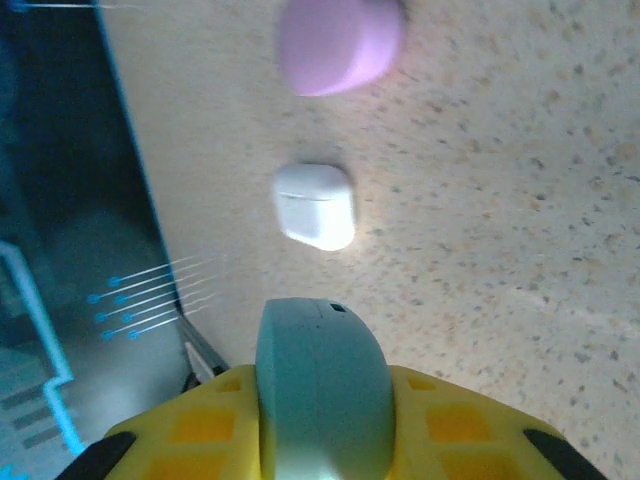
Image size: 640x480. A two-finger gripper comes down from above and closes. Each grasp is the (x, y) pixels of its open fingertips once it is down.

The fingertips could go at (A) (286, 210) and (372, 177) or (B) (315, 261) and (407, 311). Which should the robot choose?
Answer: A

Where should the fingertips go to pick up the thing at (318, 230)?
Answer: [[311, 250], [340, 145]]

